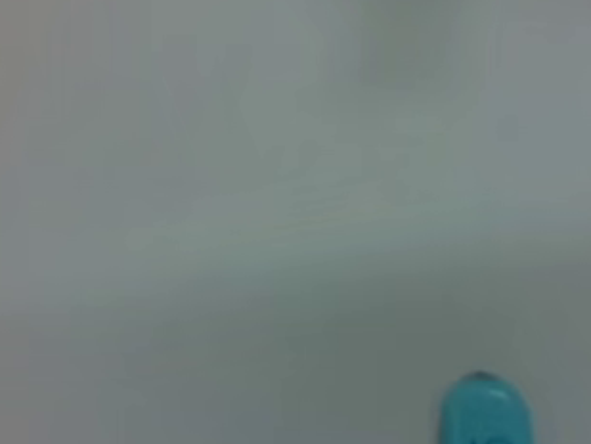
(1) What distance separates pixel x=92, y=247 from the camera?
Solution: It's about 20.3 centimetres away.
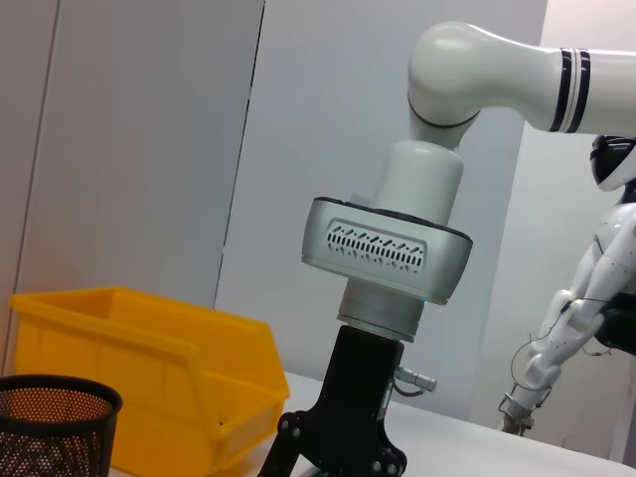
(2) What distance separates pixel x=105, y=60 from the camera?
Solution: It's about 60.0 centimetres away.
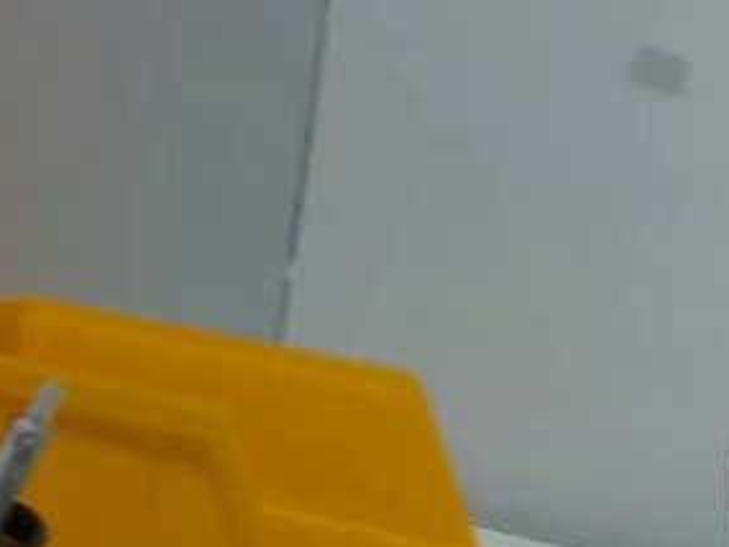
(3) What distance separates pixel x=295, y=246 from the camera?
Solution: It's about 92.1 centimetres away.
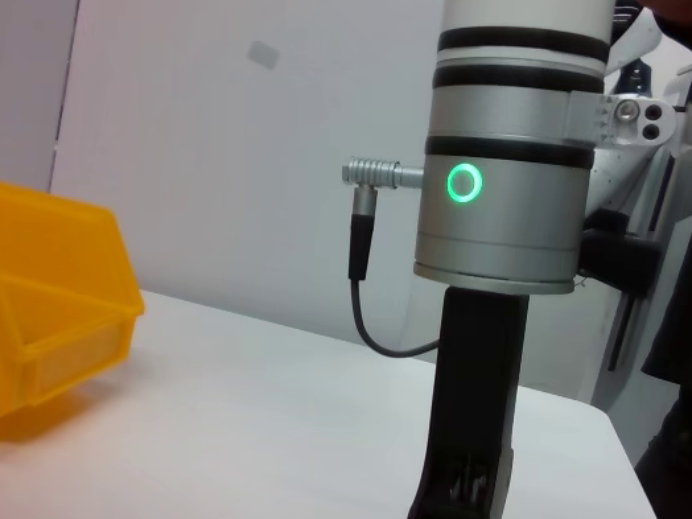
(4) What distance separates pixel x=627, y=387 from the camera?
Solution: It's about 199.9 centimetres away.
